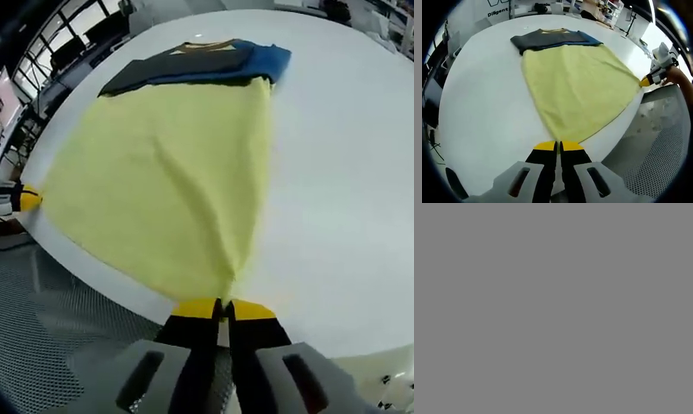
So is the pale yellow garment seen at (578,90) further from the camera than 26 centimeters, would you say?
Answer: No.
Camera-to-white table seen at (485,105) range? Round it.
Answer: 13 centimeters.
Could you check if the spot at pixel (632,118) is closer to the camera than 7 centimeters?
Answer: No.
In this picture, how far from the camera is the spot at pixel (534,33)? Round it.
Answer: 28 centimeters.
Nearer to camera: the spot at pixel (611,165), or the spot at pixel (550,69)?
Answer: The spot at pixel (611,165).
